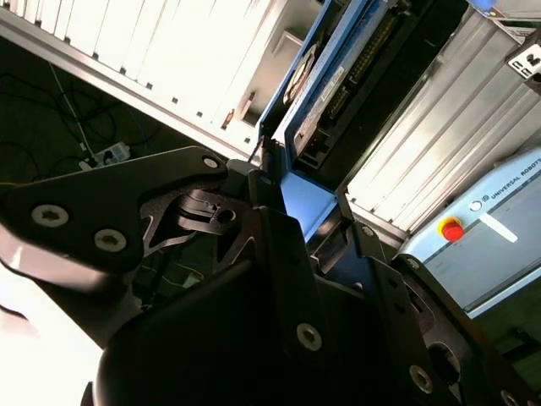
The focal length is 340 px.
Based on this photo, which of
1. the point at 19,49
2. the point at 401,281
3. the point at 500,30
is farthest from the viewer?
the point at 19,49

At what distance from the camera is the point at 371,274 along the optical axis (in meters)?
0.099

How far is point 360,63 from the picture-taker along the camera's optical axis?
0.391ft

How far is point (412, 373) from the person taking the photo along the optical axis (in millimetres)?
72

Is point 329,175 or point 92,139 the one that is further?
point 92,139

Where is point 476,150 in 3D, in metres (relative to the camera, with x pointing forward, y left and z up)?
(0.501, -0.313, 0.077)

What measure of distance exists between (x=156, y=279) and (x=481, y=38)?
5.073 feet

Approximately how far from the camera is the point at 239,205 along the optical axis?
110 millimetres

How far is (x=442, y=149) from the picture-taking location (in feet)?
1.647

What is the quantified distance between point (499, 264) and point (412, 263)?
556 mm

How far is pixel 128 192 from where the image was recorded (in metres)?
0.082

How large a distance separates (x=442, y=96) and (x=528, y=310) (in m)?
1.819

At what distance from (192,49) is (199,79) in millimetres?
39

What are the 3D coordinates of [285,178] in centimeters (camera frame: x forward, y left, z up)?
(12.6, -0.6, 0.8)

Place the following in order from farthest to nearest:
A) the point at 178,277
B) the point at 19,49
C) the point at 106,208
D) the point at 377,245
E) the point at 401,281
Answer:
the point at 178,277, the point at 19,49, the point at 377,245, the point at 401,281, the point at 106,208

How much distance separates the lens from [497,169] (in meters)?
0.480

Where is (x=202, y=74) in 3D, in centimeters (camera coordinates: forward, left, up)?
(46.1, 9.2, 17.5)

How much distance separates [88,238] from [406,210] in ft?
1.825

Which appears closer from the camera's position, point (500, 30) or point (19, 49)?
point (500, 30)

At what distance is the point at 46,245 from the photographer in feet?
0.202

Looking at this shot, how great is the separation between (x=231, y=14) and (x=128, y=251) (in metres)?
0.433

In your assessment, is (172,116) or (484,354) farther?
(172,116)

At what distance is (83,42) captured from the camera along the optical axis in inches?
17.52
